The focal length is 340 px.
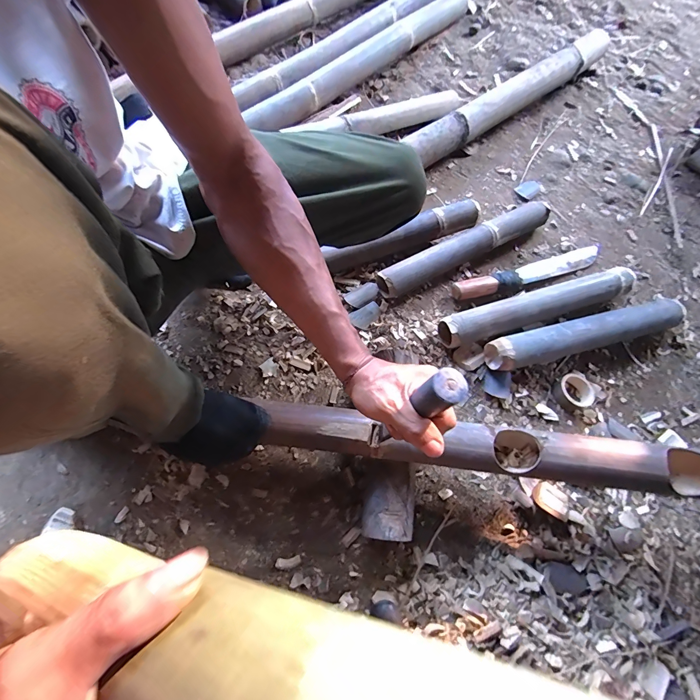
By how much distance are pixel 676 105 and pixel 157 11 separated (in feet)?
4.347

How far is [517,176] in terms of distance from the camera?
0.796 m

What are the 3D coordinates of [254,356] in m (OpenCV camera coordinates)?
(-0.168, 0.011, 0.603)

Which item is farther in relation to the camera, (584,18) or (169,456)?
(584,18)

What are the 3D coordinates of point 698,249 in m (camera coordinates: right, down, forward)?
(0.763, -0.221, 0.755)

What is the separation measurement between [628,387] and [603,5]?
4.134ft

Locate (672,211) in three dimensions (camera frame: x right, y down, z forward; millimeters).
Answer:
(724, -312, 773)

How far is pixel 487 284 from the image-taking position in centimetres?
63.7

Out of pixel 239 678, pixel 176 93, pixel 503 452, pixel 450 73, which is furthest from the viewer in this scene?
pixel 450 73

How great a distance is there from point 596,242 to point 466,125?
1.253 feet

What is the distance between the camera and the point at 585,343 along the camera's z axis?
1.918 ft

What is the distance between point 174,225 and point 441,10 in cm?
110.8

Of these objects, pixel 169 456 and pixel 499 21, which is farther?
pixel 499 21

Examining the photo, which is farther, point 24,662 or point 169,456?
point 169,456

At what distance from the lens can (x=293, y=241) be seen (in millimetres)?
323

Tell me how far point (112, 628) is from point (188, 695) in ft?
0.118

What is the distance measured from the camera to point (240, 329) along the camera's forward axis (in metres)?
0.616

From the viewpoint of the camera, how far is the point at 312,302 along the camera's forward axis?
1.071 ft

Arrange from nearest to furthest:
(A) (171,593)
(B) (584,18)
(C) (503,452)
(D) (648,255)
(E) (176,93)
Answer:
(A) (171,593) < (E) (176,93) < (C) (503,452) < (D) (648,255) < (B) (584,18)

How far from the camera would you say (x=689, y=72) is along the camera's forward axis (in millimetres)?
985

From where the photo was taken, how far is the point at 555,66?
82.8cm

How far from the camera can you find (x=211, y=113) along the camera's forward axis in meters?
0.256

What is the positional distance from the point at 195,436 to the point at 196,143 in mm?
332
